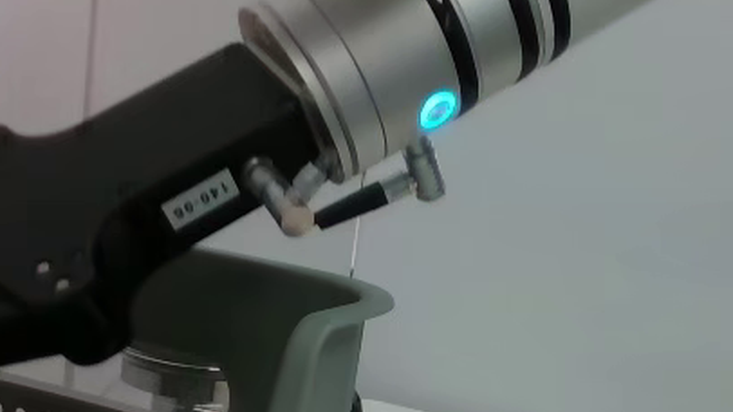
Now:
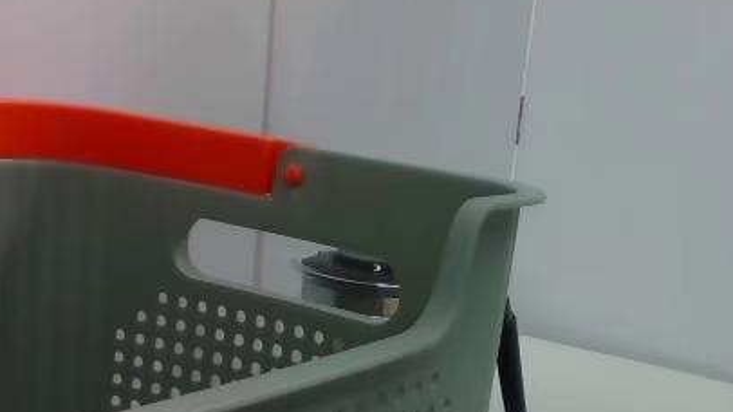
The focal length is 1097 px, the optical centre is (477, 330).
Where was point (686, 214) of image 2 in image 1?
[535, 276]
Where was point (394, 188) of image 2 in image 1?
[223, 283]
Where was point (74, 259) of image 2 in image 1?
out of view
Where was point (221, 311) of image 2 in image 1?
out of view
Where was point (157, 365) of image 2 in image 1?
out of view
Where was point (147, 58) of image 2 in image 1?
out of view
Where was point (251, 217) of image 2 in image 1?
hidden
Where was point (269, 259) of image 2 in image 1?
hidden
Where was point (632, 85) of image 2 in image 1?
[480, 145]
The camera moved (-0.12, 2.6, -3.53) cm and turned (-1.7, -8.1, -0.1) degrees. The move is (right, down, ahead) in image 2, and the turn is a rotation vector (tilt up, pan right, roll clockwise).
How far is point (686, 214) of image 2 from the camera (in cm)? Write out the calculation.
Same point in image 1: (535, 276)
Lens distortion: small
Corrected for the turn = (535, 276) rotated by (1.7, 8.1, 0.1) degrees = (693, 242)
Disparity in y = 242 − 214 = 28 px
Pixels from centre = 242 − 330 = -88 px
Depth = (focal length × move down − pixels from centre × move ahead) / disparity = (1097 × 2.6 − (-88) × (-3.53)) / 28 = (2852.2 − 310.64) / 28 = 2541.56 / 28 = 90.8 cm
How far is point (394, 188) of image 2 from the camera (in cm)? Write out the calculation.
Same point in image 1: (223, 283)
Lens distortion: small
Corrected for the turn = (223, 283) rotated by (1.7, 8.1, 0.1) degrees = (382, 251)
Disparity in y = 251 − 188 = 63 px
Pixels from centre = 251 − 330 = -79 px
Depth = (focal length × move down − pixels from centre × move ahead) / disparity = (1097 × 2.6 − (-79) × (-3.53)) / 63 = (2852.2 − 278.87) / 63 = 2573.33 / 63 = 40.8 cm
